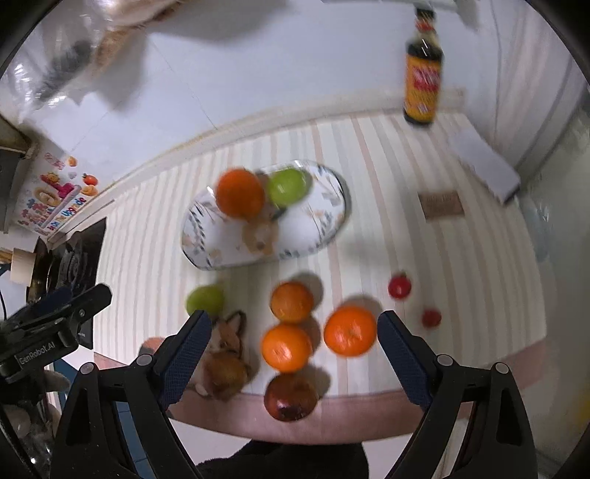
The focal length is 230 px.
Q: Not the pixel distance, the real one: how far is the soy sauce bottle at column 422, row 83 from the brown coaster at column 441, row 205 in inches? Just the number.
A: 8.1
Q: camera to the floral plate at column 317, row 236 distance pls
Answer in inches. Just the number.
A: 12.3
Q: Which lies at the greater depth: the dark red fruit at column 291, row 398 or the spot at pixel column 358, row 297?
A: spot at pixel column 358, row 297
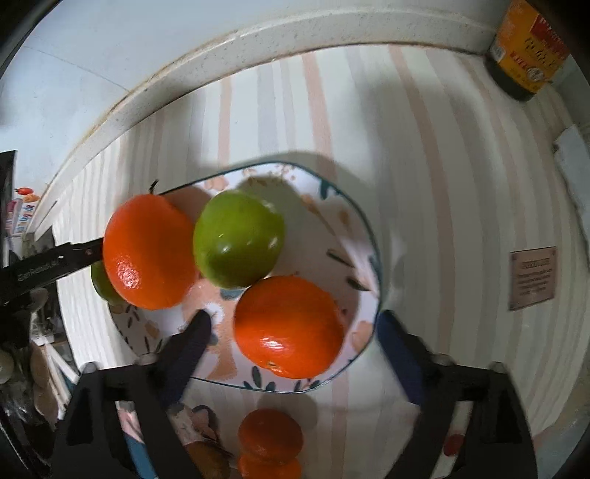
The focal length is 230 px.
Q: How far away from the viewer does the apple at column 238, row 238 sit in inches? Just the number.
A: 4.3
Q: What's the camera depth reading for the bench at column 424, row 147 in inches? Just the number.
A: 5.3
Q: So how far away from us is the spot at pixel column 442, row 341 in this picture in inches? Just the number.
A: 5.3
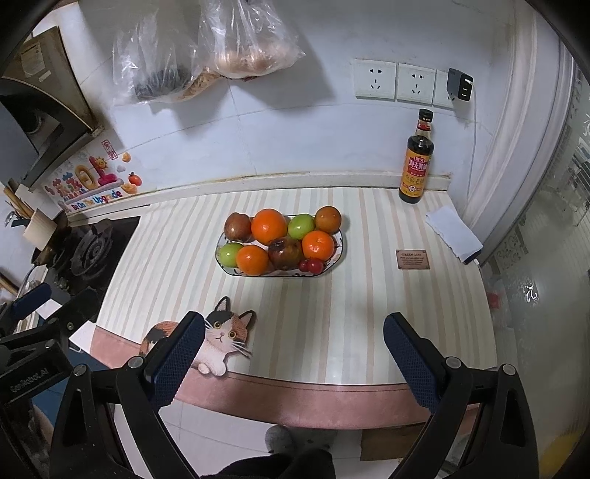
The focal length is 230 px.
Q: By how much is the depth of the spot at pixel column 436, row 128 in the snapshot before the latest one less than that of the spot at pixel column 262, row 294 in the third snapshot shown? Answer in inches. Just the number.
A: 12.3
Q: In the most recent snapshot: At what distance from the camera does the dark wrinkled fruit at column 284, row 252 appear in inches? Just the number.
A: 16.1
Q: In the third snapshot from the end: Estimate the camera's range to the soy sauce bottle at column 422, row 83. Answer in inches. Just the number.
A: 9.7
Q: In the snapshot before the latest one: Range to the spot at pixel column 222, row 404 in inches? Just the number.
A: 7.3
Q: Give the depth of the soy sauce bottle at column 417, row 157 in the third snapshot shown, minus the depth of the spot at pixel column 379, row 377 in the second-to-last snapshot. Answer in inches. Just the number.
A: 10.6
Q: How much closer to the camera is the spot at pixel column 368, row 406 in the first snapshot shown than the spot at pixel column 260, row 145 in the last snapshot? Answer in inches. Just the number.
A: 11.3
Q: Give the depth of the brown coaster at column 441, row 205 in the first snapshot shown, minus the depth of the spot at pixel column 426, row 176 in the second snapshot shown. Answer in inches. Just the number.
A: 6.1
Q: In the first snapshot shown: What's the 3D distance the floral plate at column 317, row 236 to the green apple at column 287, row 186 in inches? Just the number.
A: 3.1
